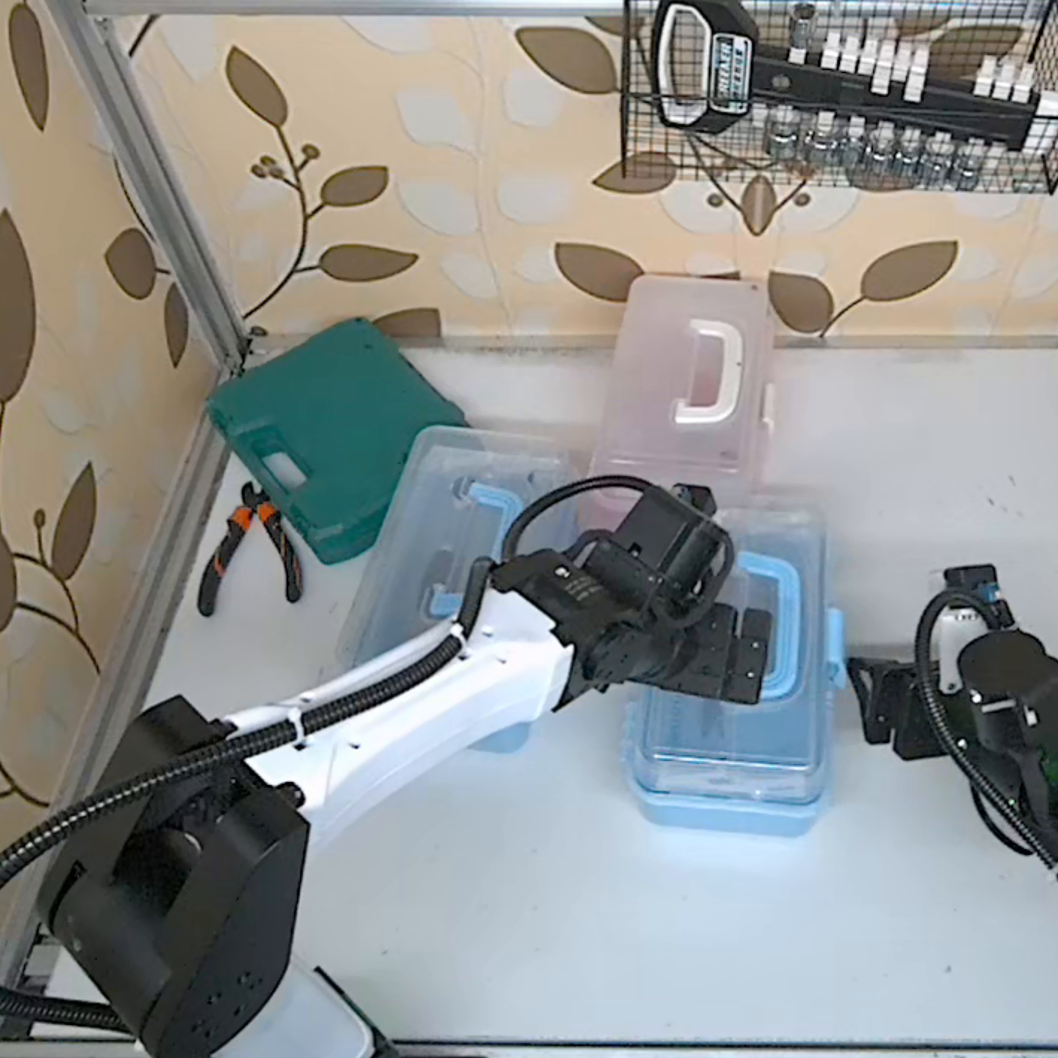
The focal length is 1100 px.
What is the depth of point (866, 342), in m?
1.247
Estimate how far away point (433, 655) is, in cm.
53.8
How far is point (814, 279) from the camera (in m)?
1.202
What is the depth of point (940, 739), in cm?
67.8
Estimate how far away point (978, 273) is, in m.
1.189
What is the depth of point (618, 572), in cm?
66.9
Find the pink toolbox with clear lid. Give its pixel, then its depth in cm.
(690, 388), 102.3 cm
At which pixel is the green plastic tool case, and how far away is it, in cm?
(346, 408), 111.2 cm
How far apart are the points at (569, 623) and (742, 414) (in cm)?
44.4
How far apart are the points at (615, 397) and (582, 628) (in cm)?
44.0
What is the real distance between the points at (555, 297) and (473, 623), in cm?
70.2
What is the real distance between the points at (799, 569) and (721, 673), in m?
0.163
